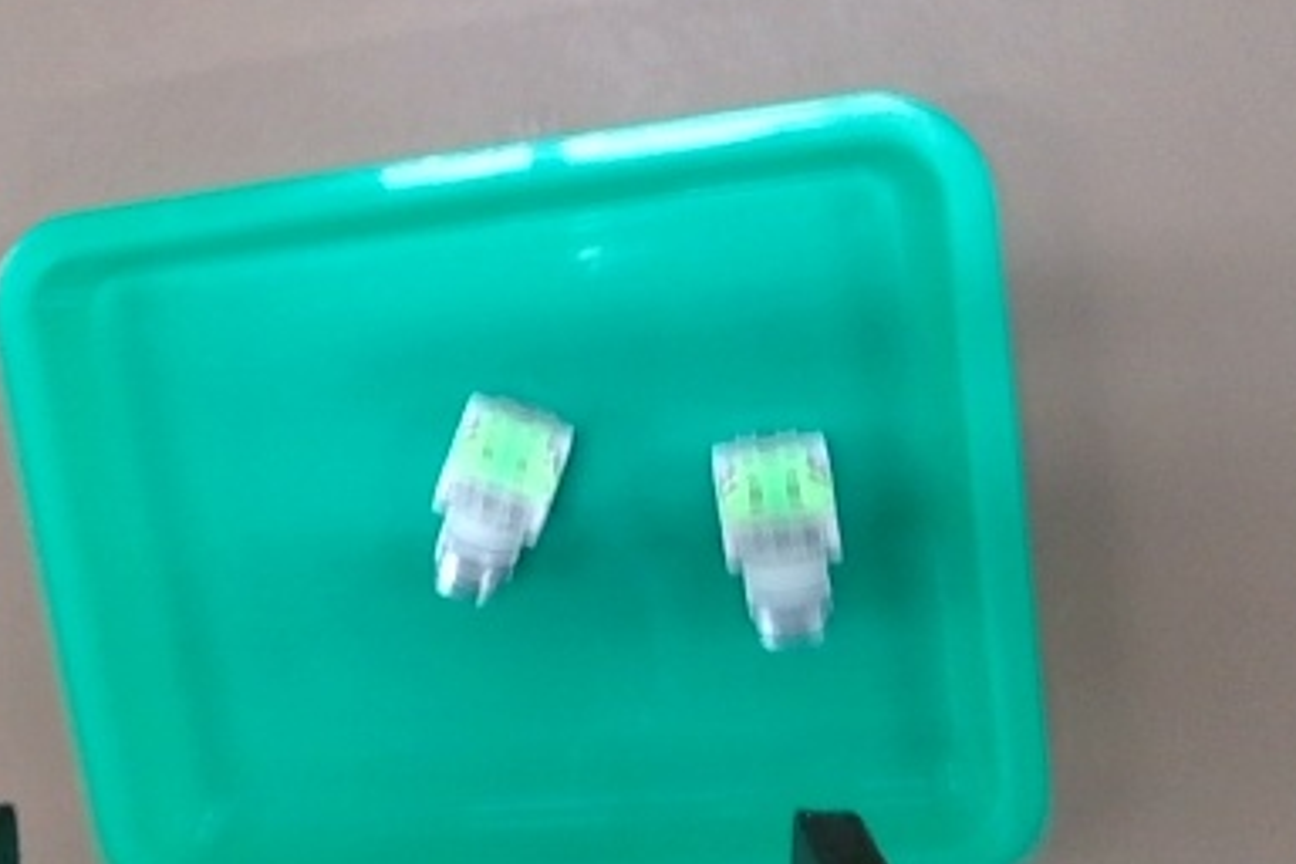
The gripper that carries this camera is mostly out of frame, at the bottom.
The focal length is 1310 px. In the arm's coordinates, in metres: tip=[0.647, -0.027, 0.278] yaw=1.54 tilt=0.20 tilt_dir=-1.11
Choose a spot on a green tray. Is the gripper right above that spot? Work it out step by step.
Green tray: at (322, 744)
Where the gripper would land: (612, 373)
Gap right in the image: about -0.110 m
Gap up in the image: about -0.144 m
Image right, in the arm's axes = (cos(yaw), sin(yaw)) = (cos(1.54), sin(1.54)) = (0.031, 1.000)
Image up, in the arm's axes = (-sin(yaw), cos(yaw)) = (-1.000, 0.031)
Move = gap right * image right + gap up * image up = -0.110 * (0.031, 1.000) + (-0.144) * (-1.000, 0.031) = (0.141, -0.114) m
Goal = tip + move = (0.647, -0.027) + (0.141, -0.114) = (0.788, -0.141) m
Length of the move = sqrt(0.141^2 + (-0.114)^2) = 0.181 m
Lined up (within 0.02 m)? 0.181 >= 0.02, so no
